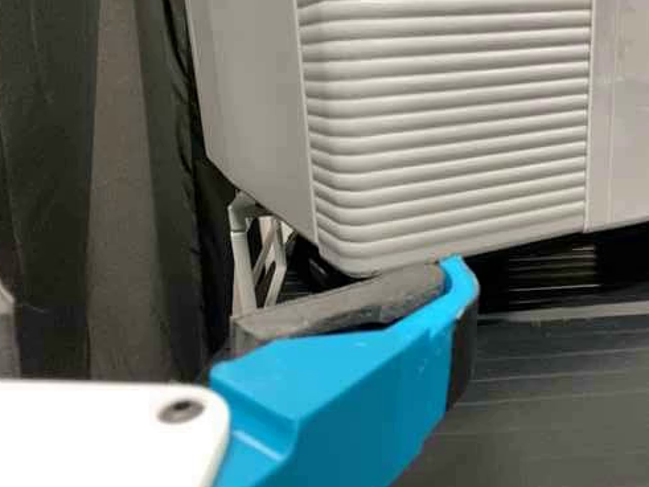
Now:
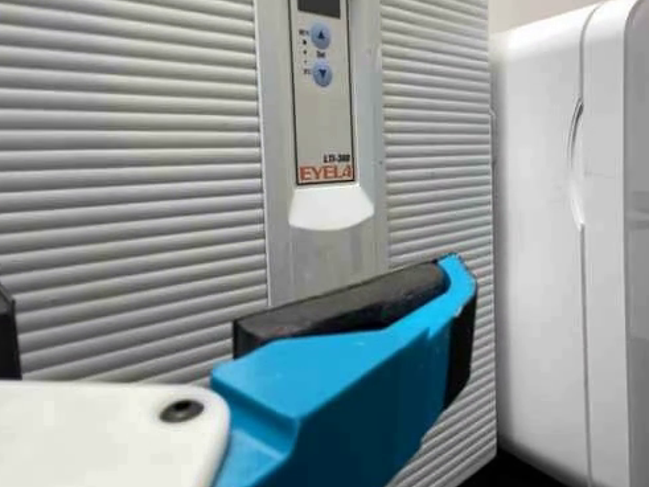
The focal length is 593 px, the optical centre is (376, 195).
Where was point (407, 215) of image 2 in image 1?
out of view
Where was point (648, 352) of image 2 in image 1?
out of view
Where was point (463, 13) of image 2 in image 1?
out of view
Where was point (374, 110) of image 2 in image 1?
out of view
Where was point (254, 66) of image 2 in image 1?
out of view
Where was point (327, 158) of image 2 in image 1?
out of view
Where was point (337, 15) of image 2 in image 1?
out of view
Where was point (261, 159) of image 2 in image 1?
out of view
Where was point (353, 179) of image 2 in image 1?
out of view
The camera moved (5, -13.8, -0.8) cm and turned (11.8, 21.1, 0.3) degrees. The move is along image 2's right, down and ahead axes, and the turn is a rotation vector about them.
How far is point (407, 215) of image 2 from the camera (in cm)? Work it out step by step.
Same point in image 1: out of view, so can't triangulate
Estimated depth ≈ 33.2 cm
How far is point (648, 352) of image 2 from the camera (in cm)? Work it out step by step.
Same point in image 1: out of view, so can't triangulate
Estimated depth ≈ 34.4 cm
